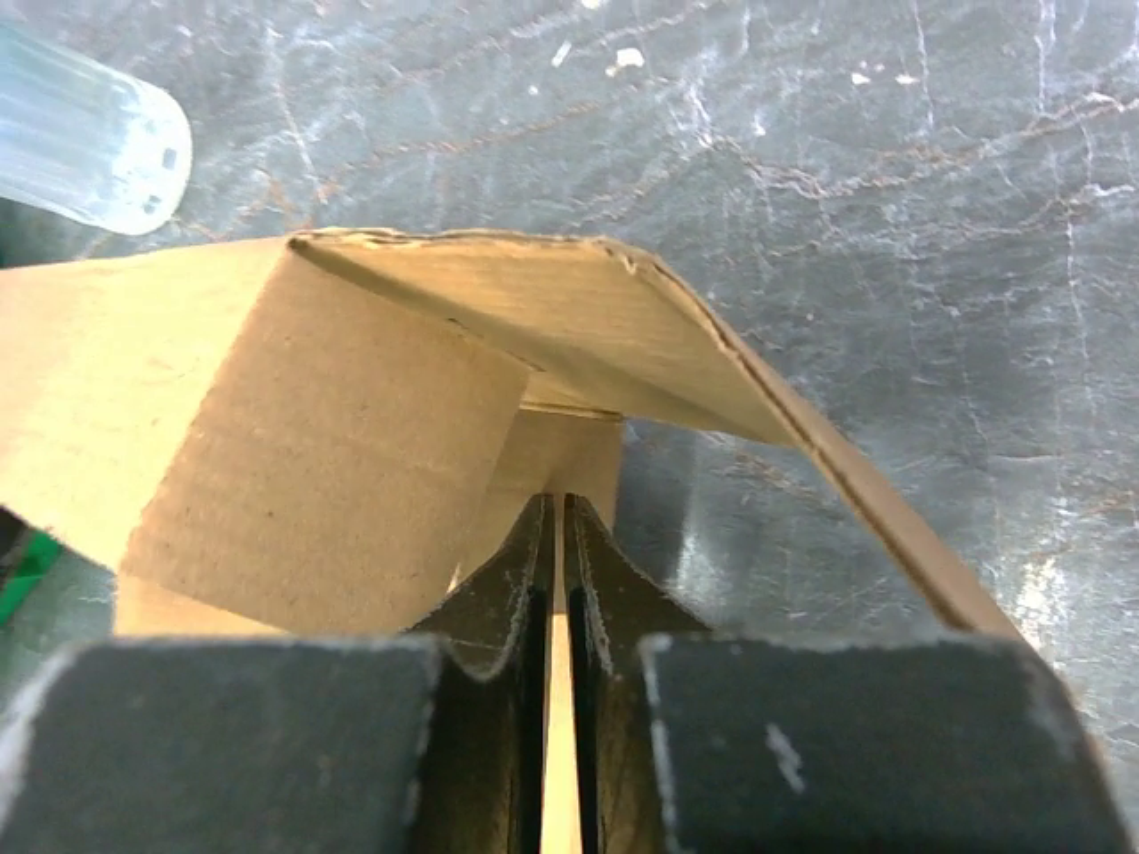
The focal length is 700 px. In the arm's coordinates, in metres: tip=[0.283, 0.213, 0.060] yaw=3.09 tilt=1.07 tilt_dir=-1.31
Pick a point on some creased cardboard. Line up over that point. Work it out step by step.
Creased cardboard: at (290, 427)
Spot straight below the gripper: (555, 513)
Gap right in the picture ≈ -0.004 m
Gap up in the picture ≈ 0.013 m
Picture right, in the arm's axes = (cos(yaw), sin(yaw)) = (cos(3.09), sin(3.09)) = (-0.999, 0.052)
Picture up, in the arm's axes = (-sin(yaw), cos(yaw)) = (-0.052, -0.999)
Move = gap right × picture right + gap up × picture up = -0.004 × (-0.999, 0.052) + 0.013 × (-0.052, -0.999) = (0.003, -0.013) m
New position = tip + move = (0.283, 0.213) + (0.003, -0.013) = (0.286, 0.200) m
Distance to move = √(0.003² + (-0.013)²) = 0.013 m
Lined up already (within 0.02 m)? 0.013 < 0.02, so yes
